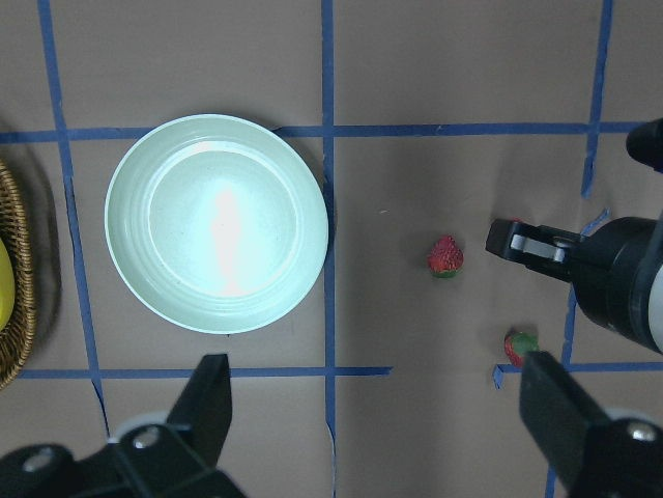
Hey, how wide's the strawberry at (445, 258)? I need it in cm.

3 centimetres.

